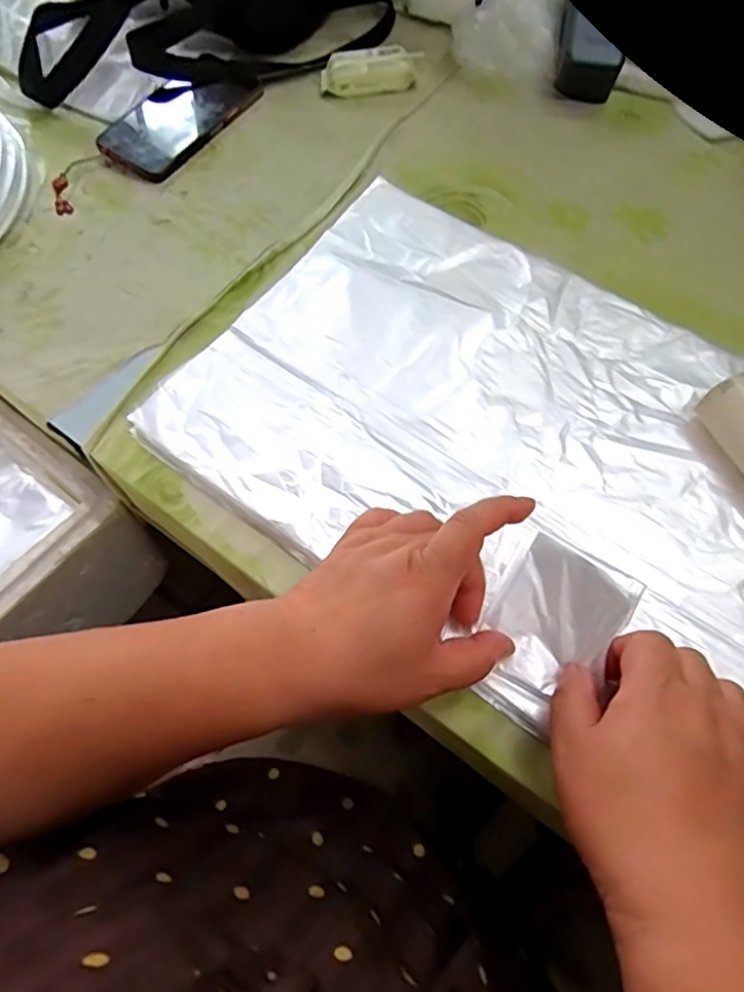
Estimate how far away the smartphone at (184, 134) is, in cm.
58.7
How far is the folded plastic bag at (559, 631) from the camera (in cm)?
34.2
